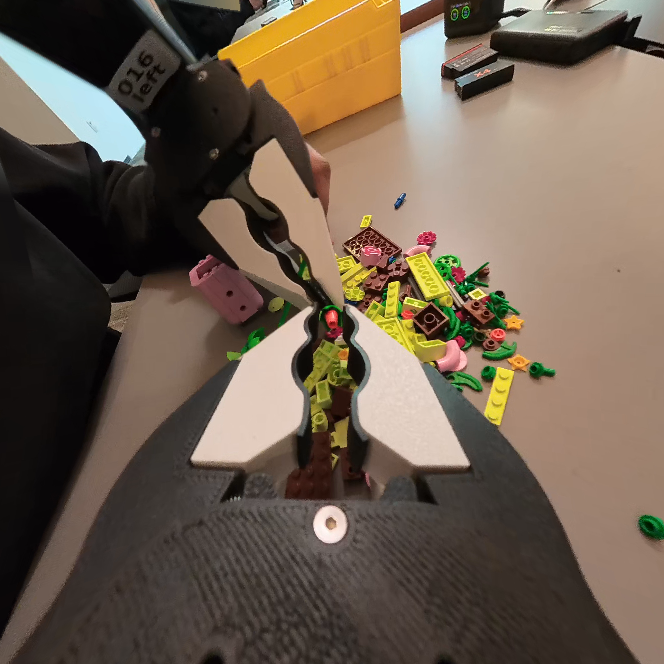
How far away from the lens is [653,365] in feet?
0.45

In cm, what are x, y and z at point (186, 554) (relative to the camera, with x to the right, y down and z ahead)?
(-2.4, 3.7, 4.6)

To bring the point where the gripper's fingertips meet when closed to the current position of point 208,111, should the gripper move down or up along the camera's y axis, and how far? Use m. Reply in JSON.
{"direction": "up", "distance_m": 0.107}

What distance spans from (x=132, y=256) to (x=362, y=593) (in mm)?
408

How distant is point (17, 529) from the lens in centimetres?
18.4

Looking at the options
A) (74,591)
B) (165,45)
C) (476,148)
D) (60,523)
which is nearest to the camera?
(74,591)

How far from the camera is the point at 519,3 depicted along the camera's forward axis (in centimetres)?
44.2

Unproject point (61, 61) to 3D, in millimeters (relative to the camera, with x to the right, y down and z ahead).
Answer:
(-108, -108, 111)

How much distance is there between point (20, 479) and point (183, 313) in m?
0.17

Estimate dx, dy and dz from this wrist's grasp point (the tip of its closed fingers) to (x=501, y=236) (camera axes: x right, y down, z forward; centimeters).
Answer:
(12.7, -5.7, 5.6)

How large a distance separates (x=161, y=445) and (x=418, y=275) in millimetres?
185

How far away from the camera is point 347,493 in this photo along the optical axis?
0.15 m

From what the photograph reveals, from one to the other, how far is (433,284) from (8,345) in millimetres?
302

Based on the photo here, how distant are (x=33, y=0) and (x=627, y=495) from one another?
0.930 feet

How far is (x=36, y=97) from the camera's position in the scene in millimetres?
2700

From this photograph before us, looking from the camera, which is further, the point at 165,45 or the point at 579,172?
the point at 579,172

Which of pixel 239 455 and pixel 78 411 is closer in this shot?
pixel 239 455

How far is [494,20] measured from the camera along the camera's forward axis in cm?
40.8

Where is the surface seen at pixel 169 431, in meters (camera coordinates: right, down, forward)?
(-0.041, 0.025, 0.071)

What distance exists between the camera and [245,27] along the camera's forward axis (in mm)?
1258

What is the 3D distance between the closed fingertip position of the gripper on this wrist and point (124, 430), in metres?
0.21

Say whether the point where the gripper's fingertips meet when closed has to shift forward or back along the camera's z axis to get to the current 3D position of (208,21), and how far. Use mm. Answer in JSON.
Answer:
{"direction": "forward", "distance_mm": 1353}

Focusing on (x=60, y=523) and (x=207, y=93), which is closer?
(x=207, y=93)

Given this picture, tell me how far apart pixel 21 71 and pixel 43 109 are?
287mm

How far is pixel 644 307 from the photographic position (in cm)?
15.2

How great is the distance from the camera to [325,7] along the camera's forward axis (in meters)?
0.45

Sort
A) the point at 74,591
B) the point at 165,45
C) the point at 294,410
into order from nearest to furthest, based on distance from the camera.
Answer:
1. the point at 74,591
2. the point at 294,410
3. the point at 165,45
